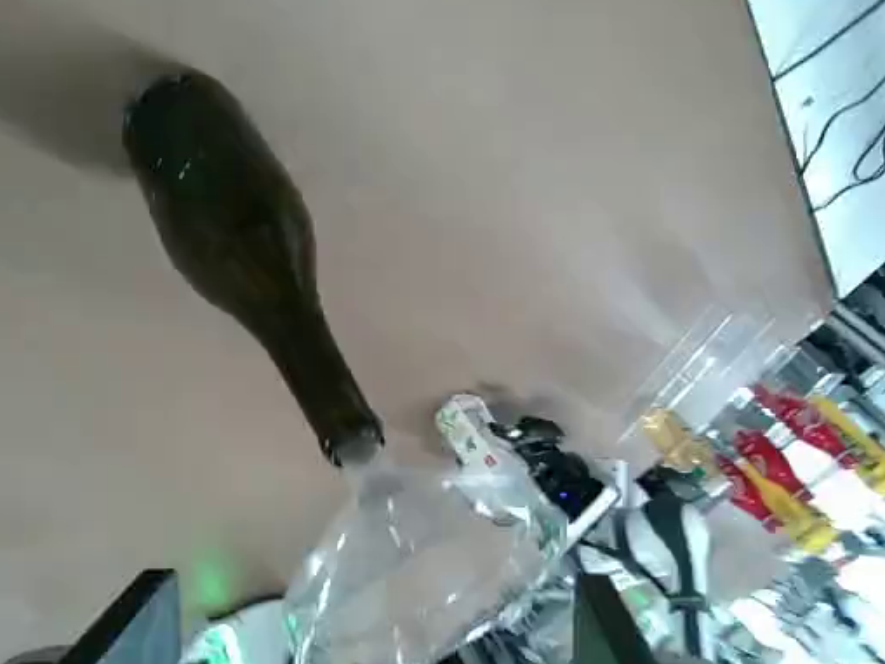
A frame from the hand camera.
how far sideways is the funnel at (414, 569) from the tool tip
Answer:
Something like 0.5 cm right.
How far back from the lens is the funnel at (414, 569)?
Answer:
It's roughly 28.3 cm from the lens.
